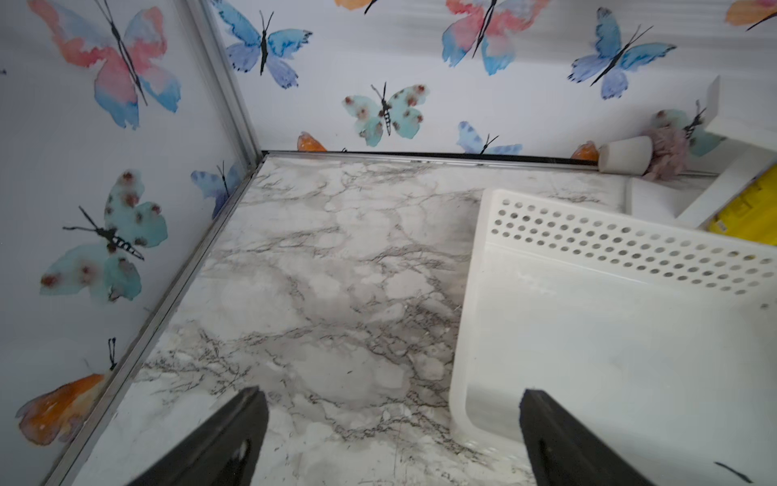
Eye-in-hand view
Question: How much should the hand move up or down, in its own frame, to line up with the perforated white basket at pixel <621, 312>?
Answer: Down 11.0 cm.

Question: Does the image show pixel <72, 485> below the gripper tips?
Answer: Yes.

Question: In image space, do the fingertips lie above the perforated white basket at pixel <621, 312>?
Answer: No.

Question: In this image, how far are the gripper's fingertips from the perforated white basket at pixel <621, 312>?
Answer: Approx. 33.1 cm.

